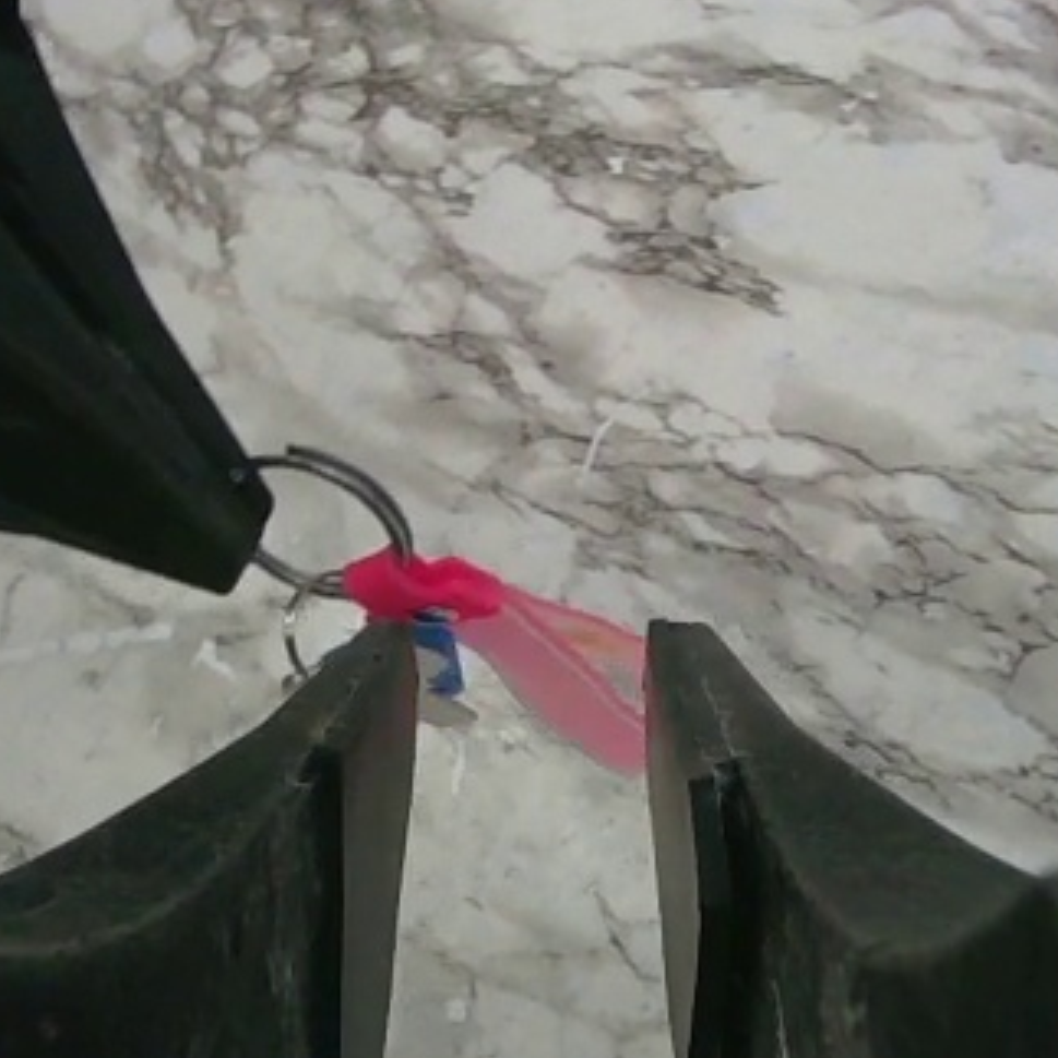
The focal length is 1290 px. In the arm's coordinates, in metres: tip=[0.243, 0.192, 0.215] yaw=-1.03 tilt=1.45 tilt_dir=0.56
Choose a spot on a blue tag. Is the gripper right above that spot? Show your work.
Blue tag: at (440, 633)
Spot straight below the gripper: (688, 996)
Offset right in the picture ≈ -0.022 m
Offset up in the picture ≈ 0.024 m
Picture right, in the arm's axes = (cos(yaw), sin(yaw)) = (cos(-1.03), sin(-1.03)) = (0.515, -0.857)
Picture up, in the arm's axes = (-sin(yaw), cos(yaw)) = (0.857, 0.515)
Move = offset right · picture right + offset up · picture up = -0.022 · (0.515, -0.857) + 0.024 · (0.857, 0.515) = (0.009, 0.031) m
Target = tip + move = (0.243, 0.192) + (0.009, 0.031) = (0.252, 0.223) m
Length of the move = √(0.009² + 0.031²) = 0.032 m
Lined up (within 0.02 m)? 0.032 ≥ 0.02, so no
